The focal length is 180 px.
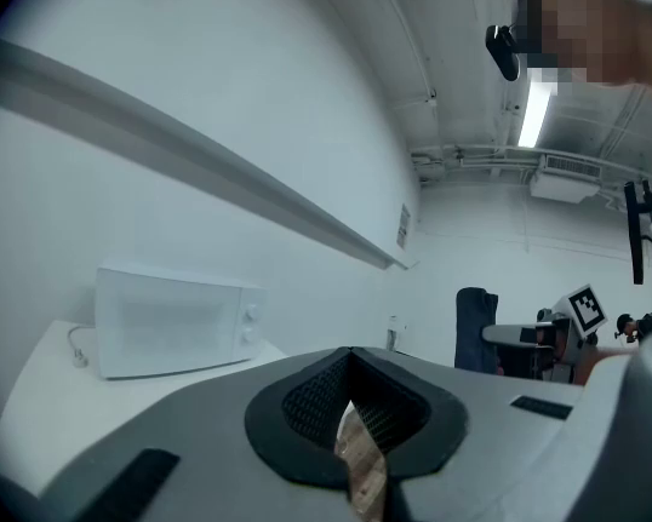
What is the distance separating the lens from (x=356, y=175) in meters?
1.308

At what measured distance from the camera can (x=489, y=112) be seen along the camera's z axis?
1244 mm

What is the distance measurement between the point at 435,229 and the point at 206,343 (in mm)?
3067

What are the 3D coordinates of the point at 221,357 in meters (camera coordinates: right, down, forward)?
(-0.316, 0.285, 0.479)

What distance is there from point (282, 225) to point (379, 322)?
1.993 m

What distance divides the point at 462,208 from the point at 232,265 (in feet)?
10.206

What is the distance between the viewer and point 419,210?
2.799 metres

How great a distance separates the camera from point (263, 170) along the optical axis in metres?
0.752

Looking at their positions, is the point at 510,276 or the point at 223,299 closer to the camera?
the point at 223,299

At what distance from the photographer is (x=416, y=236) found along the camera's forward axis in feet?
9.062

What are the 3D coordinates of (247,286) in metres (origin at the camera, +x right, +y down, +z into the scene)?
(-0.239, 0.077, 0.543)

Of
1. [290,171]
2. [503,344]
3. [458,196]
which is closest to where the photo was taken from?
[503,344]

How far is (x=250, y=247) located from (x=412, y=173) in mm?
2542

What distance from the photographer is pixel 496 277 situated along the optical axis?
190.8 cm

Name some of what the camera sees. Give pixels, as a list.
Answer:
- white microwave (172,317)

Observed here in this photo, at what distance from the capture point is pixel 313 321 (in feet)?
4.506

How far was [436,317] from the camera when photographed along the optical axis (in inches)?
91.70

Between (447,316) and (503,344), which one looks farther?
(447,316)
